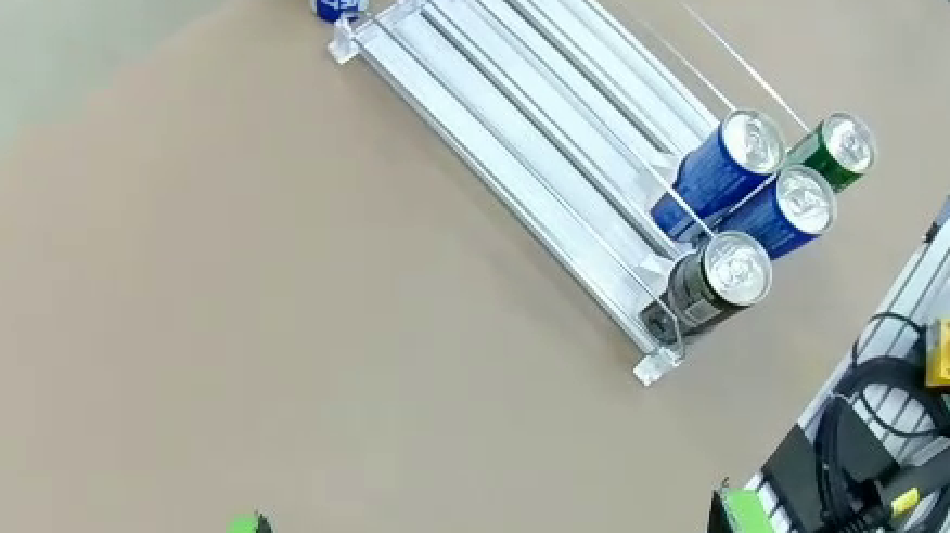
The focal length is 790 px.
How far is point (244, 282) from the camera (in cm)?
57.1
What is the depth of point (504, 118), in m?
0.637
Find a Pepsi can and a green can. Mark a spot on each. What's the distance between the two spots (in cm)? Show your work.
Pepsi can: pixel (745, 150), depth: about 50.5 cm
Green can: pixel (840, 146), depth: about 52.2 cm
Offset in the image plane: about 8.9 cm
Depth offset = 52.2 - 50.5 = 1.7 cm
Distance = sqrt(offset in the image plane^2 + depth offset^2) = sqrt(8.9^2 + 1.7^2) = 9.1 cm
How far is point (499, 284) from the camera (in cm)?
60.2
